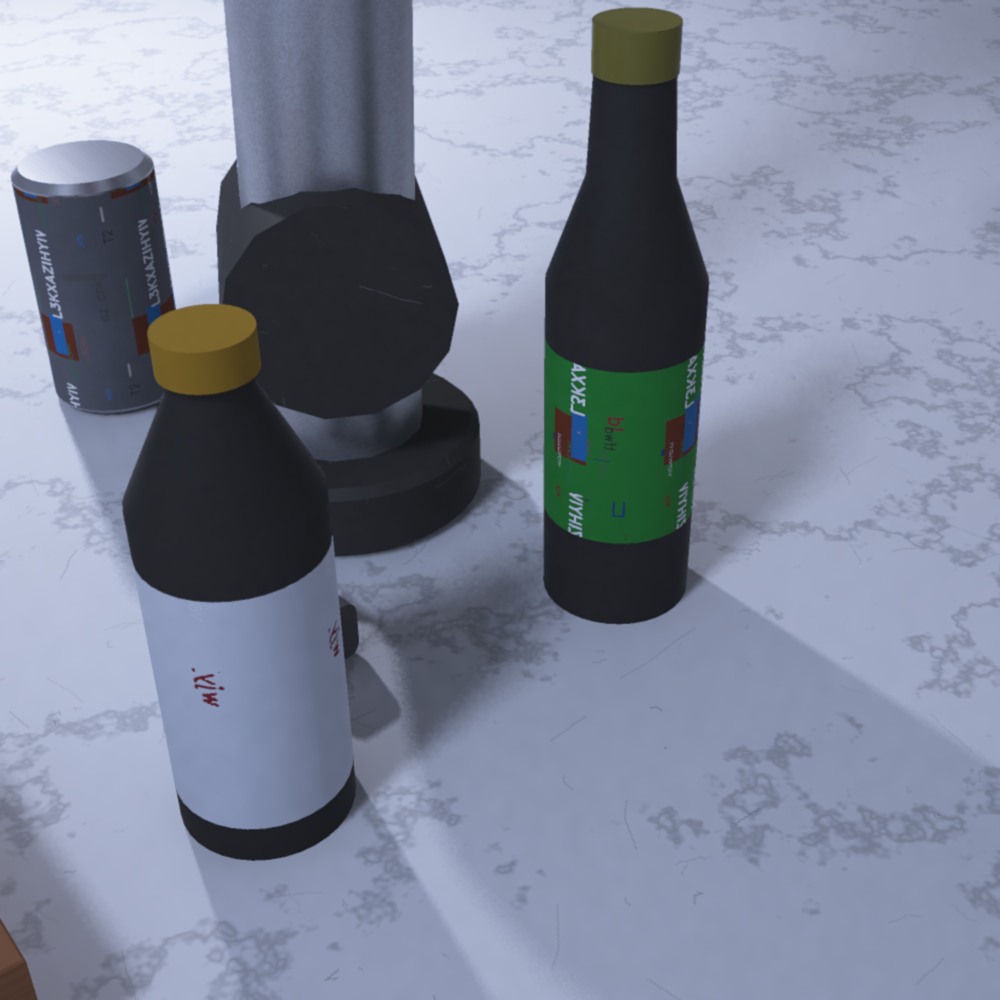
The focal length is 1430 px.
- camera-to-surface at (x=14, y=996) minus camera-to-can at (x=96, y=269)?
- About -28.3cm
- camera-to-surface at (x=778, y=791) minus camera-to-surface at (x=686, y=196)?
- About -45.2cm
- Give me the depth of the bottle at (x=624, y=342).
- About 50.5cm
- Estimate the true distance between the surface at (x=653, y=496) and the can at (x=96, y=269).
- About 29.9cm
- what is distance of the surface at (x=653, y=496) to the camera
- About 54.3cm
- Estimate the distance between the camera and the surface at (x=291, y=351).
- About 56.5cm
